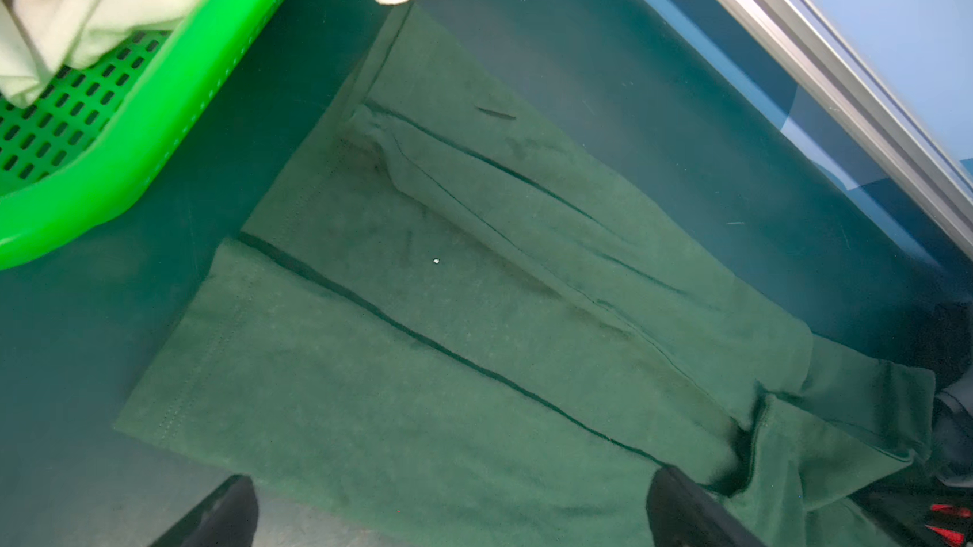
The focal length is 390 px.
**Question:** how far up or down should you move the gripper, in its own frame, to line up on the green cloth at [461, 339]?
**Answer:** 69 mm down

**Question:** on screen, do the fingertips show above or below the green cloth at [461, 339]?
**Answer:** below

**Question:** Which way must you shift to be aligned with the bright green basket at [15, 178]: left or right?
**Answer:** left

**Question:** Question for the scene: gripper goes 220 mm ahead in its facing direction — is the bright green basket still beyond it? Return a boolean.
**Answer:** false

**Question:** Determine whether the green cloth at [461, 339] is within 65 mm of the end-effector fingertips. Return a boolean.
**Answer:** false

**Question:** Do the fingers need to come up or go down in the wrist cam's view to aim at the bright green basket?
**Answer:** up

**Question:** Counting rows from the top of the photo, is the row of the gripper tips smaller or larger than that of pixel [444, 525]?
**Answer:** smaller

